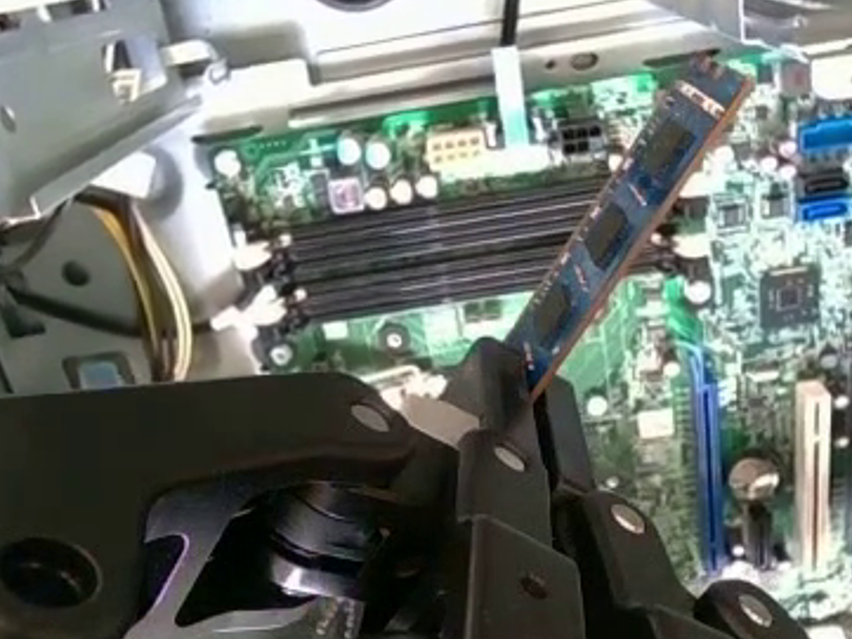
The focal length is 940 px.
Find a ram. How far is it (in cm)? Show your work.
Position in the image: (631, 218)
Edges: (525, 353), (725, 67)
Apparent size = sqrt((725 - 525)**2 + (353 - 67)**2) = 349 px
Actual size ~ 5.3 cm
Depth = focal length * actual size / apparent size = 940 * 5.3 / 349 = 14.3 cm
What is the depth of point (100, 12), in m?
0.25
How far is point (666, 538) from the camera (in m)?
0.39
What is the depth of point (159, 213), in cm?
33.8
